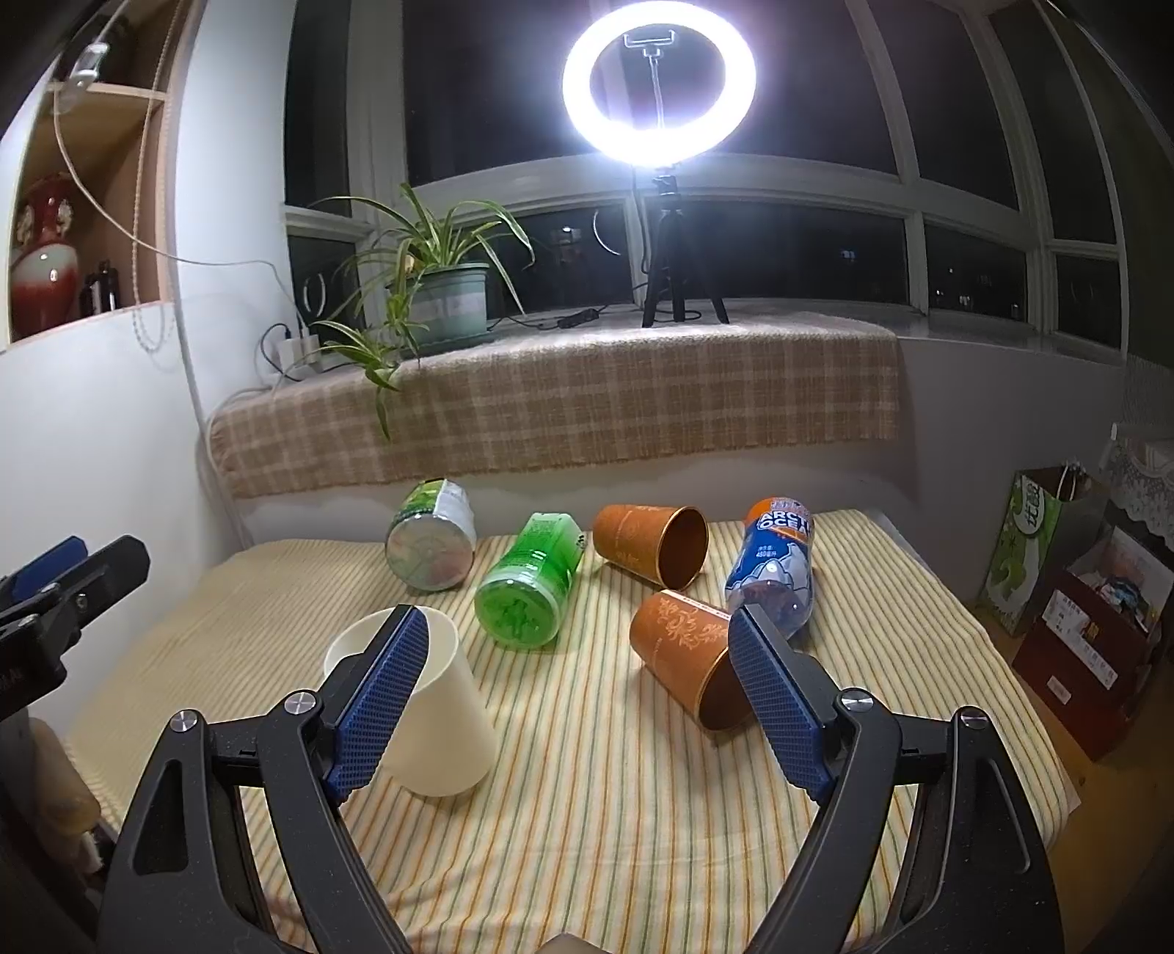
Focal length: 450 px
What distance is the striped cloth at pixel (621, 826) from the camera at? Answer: roughly 18.8cm
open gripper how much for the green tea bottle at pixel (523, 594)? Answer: roughly 5.8cm
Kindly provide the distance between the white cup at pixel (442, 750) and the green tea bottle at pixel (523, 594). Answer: roughly 13.2cm
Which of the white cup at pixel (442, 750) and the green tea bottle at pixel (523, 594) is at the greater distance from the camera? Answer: the green tea bottle
